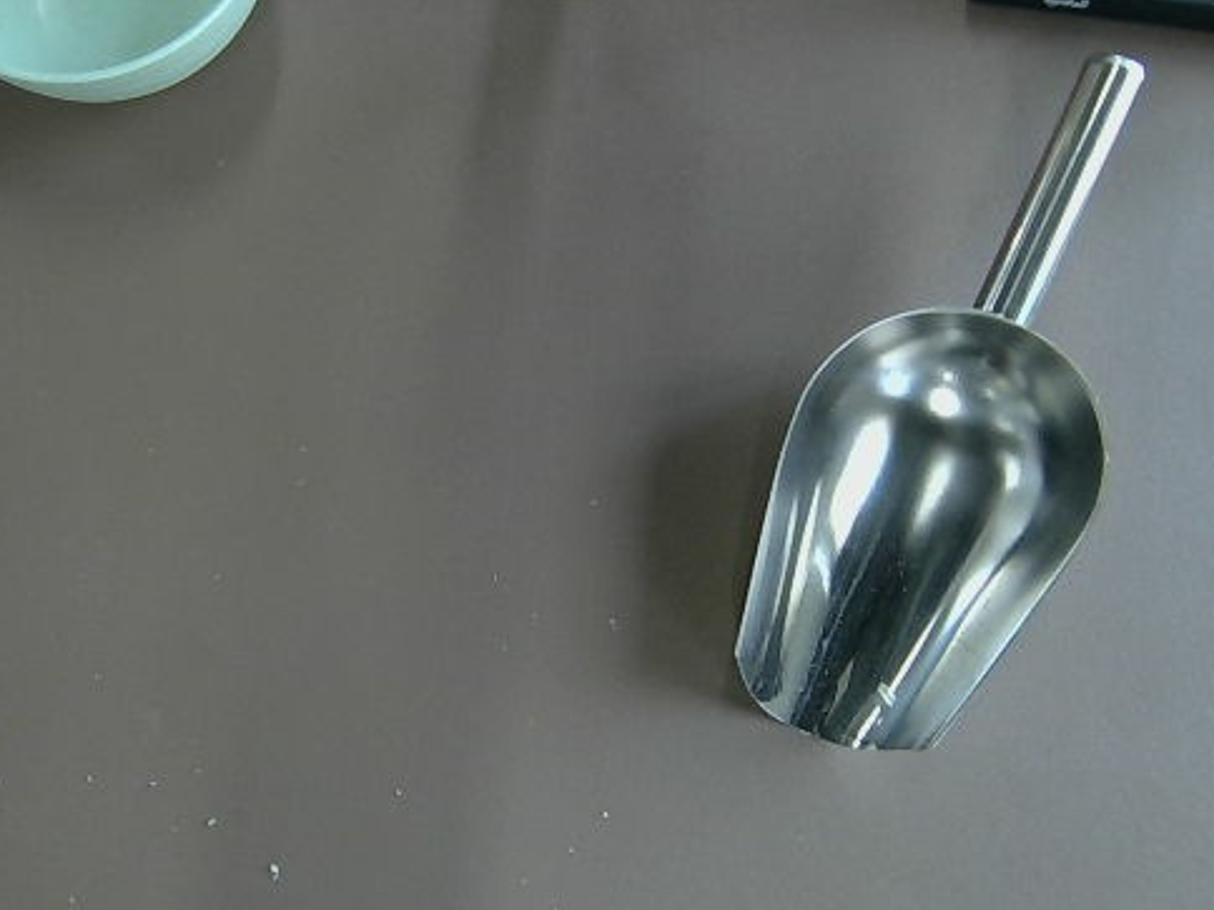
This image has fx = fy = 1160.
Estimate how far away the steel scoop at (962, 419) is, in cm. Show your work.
Real size ~ 23.7 cm
Edges: (818, 733), (1128, 62)
Size in the image = sqrt((1128 - 818)**2 + (733 - 62)**2) = 739 px
Depth = focal length * real size / size in the image = 1160 * 23.7 / 739 = 37.2 cm
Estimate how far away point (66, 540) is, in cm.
41.7
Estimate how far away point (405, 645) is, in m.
0.41
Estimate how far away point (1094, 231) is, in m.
0.42
